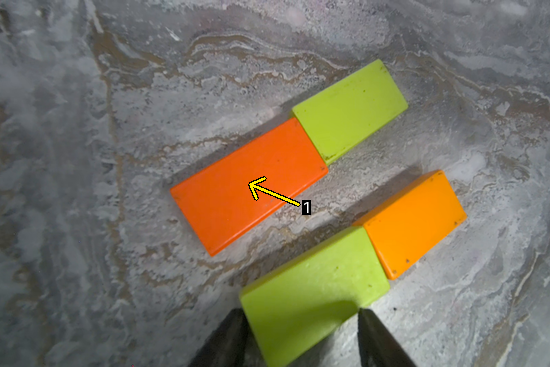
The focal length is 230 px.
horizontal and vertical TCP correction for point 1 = 0.022 meters left, 0.049 meters up.
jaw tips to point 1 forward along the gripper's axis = 0.022 meters.
